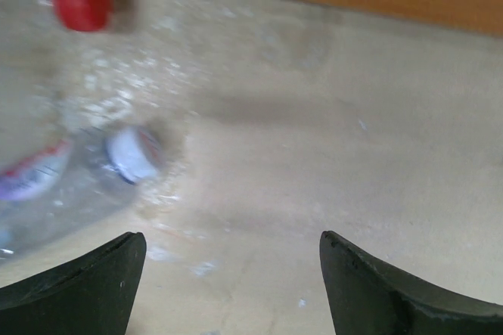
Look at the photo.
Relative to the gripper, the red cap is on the left.
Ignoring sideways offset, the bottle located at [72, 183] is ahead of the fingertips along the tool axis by 3 in.
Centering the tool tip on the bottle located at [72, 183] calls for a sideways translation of 5 in to the left.
